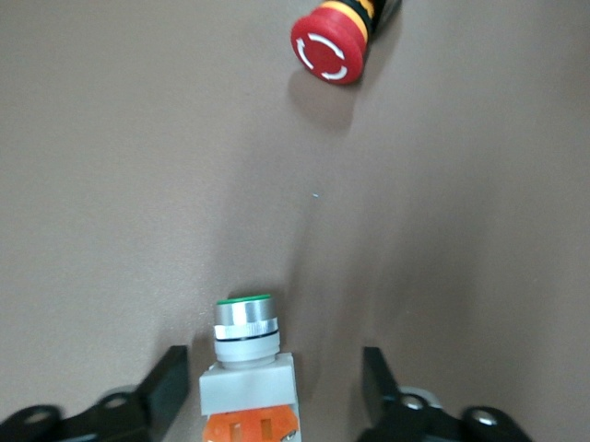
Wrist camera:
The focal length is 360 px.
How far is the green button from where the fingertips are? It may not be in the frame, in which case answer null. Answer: Around 1 in
